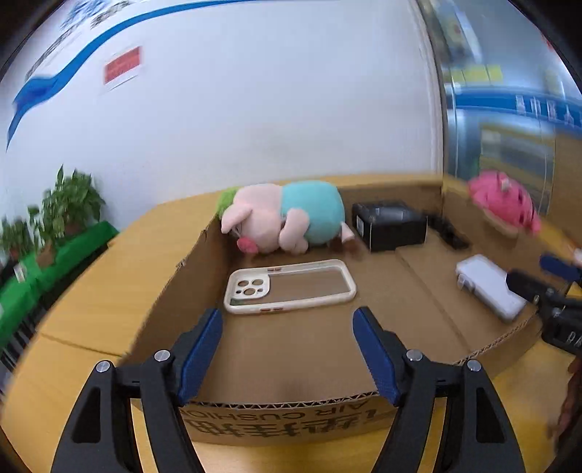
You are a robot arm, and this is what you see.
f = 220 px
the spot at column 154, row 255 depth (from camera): 0.414 meters
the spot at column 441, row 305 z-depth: 0.208 meters
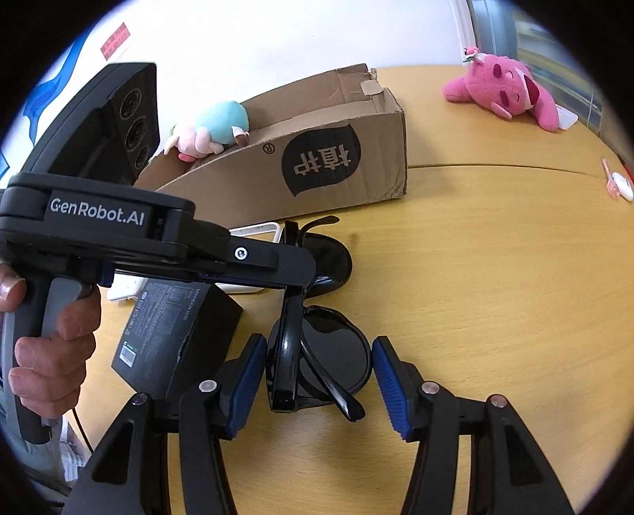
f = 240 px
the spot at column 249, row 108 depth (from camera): 0.410 meters
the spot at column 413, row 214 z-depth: 0.195 meters
